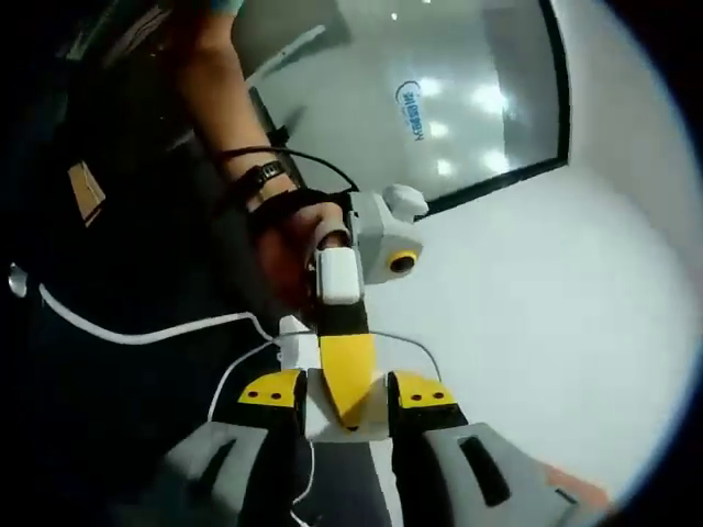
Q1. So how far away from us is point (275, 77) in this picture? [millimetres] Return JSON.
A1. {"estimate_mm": 558}

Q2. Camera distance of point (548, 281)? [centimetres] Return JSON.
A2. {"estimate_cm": 58}

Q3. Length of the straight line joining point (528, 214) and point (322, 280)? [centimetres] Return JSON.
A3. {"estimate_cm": 107}

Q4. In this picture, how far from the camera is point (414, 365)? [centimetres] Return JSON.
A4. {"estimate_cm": 62}

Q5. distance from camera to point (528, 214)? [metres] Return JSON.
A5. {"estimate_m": 0.79}

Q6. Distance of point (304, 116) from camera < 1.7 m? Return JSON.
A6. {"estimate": true}

